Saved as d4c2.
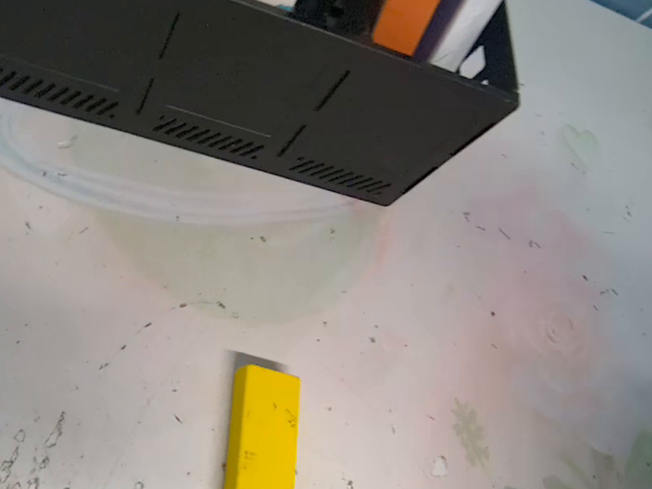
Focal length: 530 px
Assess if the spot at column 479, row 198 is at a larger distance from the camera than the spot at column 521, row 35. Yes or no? no
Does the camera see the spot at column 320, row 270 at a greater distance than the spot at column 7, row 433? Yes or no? yes
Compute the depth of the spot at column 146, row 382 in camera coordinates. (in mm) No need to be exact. about 235 mm
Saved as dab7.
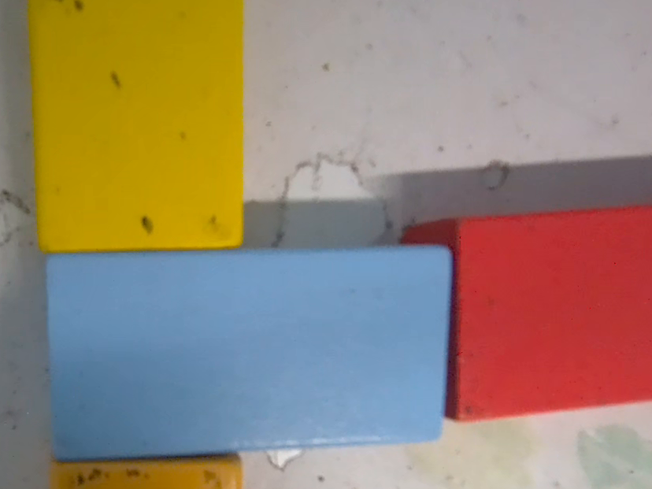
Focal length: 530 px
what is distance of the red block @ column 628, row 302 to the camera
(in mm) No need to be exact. about 100 mm
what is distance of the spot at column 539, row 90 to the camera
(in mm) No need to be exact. about 110 mm
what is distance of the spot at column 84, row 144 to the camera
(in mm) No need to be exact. about 67 mm
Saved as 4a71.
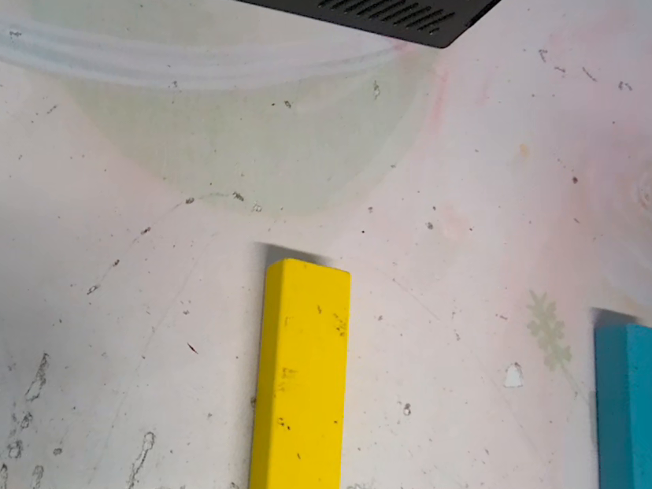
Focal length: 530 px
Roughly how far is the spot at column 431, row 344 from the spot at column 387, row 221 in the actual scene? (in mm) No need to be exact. about 53 mm
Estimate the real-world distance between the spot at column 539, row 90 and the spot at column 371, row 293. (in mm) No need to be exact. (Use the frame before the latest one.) about 49 mm
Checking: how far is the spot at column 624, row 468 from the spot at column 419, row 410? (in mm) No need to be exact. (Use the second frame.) about 55 mm
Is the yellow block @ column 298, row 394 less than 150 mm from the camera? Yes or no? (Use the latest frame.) no
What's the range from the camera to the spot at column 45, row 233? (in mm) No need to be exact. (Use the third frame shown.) about 172 mm
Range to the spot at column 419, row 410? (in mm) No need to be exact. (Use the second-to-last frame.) about 86 mm
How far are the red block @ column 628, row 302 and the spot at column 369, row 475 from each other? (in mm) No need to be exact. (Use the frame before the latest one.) about 46 mm
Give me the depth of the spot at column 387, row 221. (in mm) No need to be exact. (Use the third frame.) about 256 mm
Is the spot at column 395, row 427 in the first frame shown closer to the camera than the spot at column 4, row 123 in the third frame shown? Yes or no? no
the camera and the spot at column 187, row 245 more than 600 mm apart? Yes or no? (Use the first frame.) no
